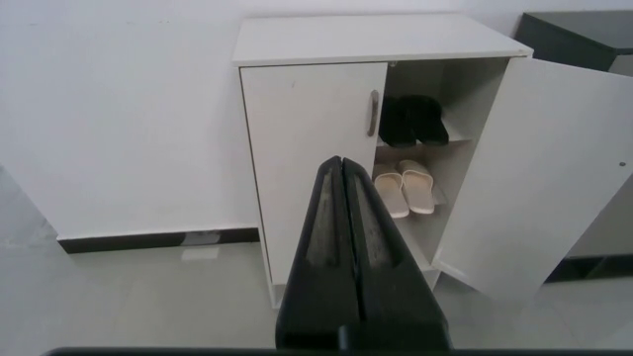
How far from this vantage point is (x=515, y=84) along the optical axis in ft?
2.016

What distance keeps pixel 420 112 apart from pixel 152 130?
72.1cm

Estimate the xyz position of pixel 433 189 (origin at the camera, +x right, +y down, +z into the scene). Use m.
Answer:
(0.341, 0.020, 0.934)

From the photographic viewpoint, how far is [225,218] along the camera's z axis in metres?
1.147

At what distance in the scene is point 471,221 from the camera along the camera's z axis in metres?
0.837

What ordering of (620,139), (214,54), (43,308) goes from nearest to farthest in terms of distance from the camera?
(620,139), (214,54), (43,308)

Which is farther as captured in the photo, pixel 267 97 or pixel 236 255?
pixel 236 255

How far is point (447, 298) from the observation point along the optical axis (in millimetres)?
1084

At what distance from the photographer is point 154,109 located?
2.804 ft

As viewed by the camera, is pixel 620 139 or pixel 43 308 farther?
pixel 43 308

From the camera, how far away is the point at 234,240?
121.7 cm

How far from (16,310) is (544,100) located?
156.6 centimetres

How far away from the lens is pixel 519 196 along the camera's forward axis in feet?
2.376

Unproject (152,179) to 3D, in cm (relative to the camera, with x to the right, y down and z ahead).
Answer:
(-51.2, -1.0, 100.4)

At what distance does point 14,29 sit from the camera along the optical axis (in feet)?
2.303

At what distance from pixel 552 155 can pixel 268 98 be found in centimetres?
57.5

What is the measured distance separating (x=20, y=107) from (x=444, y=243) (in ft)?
3.918

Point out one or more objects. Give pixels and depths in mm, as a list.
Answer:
- white shoe cabinet (376, 40): 611 mm
